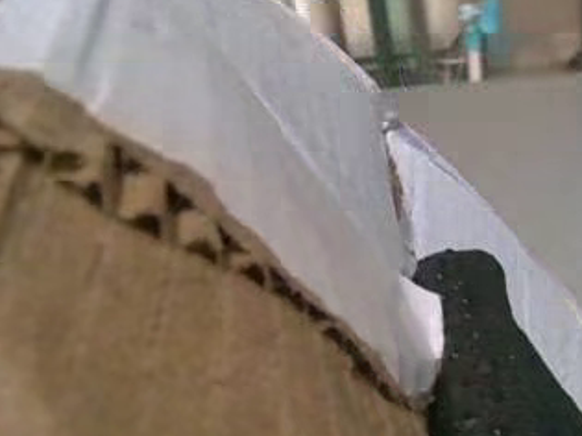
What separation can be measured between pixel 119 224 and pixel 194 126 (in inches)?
0.68

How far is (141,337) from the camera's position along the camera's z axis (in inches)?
2.41

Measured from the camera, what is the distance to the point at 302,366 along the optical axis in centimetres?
7.1

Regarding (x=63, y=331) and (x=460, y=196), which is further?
(x=460, y=196)

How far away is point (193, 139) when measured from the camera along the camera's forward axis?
77 millimetres

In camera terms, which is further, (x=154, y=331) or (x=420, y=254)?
(x=420, y=254)

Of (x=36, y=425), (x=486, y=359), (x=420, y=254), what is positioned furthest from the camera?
(x=420, y=254)

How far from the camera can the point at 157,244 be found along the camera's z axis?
6.7 centimetres

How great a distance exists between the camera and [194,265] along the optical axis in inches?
2.72

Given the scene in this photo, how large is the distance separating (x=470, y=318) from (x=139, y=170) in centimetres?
3.7

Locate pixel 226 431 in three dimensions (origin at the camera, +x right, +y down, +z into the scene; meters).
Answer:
(-0.005, 0.018, 0.062)

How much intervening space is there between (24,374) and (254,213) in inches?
1.20

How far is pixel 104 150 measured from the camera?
0.07 metres

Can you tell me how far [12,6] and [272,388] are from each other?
0.140 feet

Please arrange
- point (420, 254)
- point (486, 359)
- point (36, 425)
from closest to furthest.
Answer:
point (36, 425), point (486, 359), point (420, 254)

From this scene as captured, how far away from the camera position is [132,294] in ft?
0.21

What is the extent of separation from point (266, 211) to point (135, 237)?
0.057ft

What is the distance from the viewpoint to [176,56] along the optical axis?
0.09m

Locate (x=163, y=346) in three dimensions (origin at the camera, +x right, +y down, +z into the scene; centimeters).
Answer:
(-1.0, 1.1, 6.2)

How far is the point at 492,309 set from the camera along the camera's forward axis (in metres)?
0.08

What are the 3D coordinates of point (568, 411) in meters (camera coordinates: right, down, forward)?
(0.025, 0.017, 0.066)

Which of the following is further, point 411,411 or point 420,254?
point 420,254
